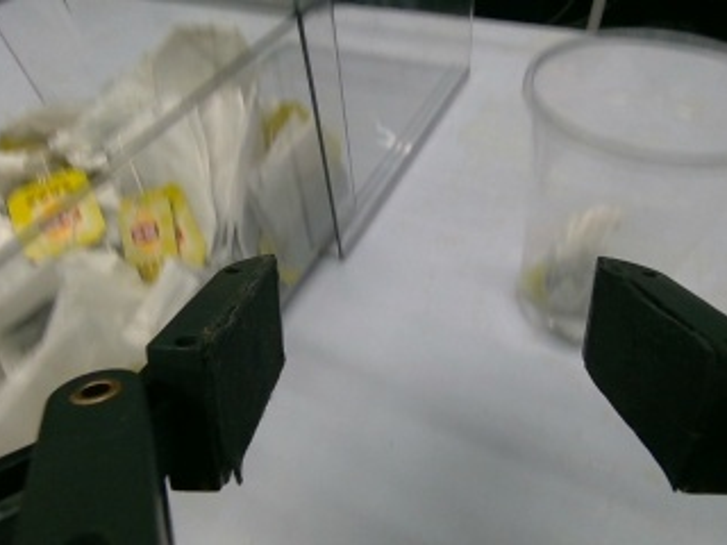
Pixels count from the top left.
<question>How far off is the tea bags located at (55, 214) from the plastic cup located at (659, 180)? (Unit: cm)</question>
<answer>About 18.4 cm, straight-line.</answer>
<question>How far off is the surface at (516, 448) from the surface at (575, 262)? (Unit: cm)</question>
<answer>About 6.6 cm, straight-line.</answer>
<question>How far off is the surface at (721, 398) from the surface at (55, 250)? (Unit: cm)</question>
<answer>About 17.5 cm, straight-line.</answer>
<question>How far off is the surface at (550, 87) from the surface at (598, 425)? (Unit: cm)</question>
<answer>About 11.6 cm, straight-line.</answer>
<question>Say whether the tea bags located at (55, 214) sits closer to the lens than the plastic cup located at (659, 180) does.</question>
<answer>No.</answer>
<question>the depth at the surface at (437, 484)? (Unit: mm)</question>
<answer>161 mm.</answer>
